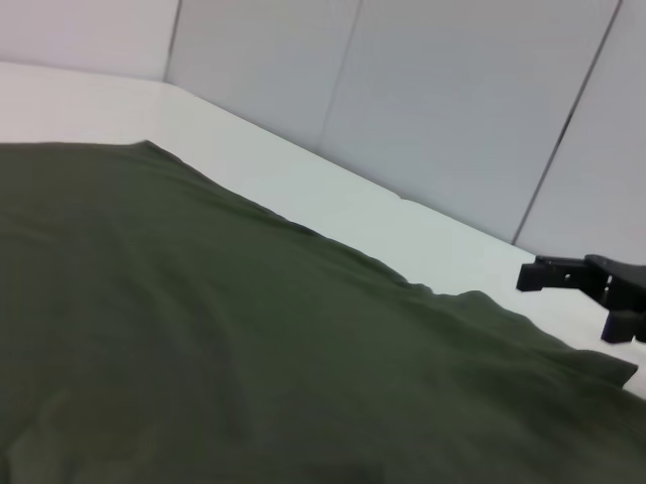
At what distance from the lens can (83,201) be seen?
0.58 metres

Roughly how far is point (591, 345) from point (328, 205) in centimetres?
36.7

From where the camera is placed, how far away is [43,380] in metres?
0.34

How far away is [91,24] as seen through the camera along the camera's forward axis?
3.584 feet

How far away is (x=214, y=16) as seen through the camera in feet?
3.89

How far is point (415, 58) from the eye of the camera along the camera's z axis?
994mm

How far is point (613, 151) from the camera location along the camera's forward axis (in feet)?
2.83

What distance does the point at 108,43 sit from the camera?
1.14 m

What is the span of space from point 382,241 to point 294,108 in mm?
463

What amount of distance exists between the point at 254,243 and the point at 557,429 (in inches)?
12.56

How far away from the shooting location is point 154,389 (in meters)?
0.36

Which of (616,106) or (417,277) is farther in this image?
(616,106)

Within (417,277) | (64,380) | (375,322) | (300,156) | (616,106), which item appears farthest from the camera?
(300,156)

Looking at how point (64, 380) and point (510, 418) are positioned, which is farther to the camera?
point (510, 418)

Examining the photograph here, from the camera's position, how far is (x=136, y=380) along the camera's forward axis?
1.185ft

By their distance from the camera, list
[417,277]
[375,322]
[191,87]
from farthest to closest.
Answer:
[191,87]
[417,277]
[375,322]

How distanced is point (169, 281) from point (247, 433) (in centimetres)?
17.7

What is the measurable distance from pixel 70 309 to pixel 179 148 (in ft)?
1.58

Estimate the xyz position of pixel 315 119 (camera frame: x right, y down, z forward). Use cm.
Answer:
(-0.1, -23.0, 111.4)

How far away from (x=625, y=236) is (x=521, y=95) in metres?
0.25

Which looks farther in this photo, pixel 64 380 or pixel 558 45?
pixel 558 45

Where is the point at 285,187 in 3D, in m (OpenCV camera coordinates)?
(-0.043, -0.083, 0.854)

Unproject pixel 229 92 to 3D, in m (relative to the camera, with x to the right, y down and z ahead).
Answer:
(-0.168, -0.301, 1.203)
